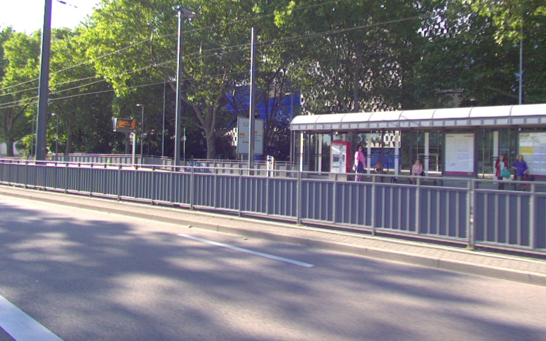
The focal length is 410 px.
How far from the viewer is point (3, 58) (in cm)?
6539

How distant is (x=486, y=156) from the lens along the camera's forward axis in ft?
55.9

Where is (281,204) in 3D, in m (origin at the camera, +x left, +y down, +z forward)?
(-0.15, 0.59, 7.60)

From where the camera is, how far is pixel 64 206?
1133 cm

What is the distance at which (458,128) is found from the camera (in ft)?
58.1

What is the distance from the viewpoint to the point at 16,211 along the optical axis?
1039 cm

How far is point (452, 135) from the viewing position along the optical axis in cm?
1781

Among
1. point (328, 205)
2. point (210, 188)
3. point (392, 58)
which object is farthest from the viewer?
point (392, 58)

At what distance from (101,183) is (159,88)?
44.8 m

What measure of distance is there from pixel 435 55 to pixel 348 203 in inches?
888

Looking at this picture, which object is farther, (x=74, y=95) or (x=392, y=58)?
(x=74, y=95)

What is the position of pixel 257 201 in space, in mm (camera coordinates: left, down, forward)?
(290, 592, 8095)

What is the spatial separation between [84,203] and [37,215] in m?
1.30

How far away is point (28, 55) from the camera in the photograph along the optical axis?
5456cm

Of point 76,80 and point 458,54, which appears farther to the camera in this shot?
point 76,80

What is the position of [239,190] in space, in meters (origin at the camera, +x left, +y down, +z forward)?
(0.67, 0.39, 8.26)

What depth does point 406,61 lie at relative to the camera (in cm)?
3631

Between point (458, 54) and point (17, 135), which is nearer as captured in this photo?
point (458, 54)

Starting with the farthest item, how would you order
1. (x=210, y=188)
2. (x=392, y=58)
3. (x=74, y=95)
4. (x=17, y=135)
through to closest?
(x=17, y=135)
(x=74, y=95)
(x=392, y=58)
(x=210, y=188)

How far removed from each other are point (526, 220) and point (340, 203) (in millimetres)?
2667

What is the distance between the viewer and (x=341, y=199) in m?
6.92

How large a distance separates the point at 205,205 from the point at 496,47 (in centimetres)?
2224

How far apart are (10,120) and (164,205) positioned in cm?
7509
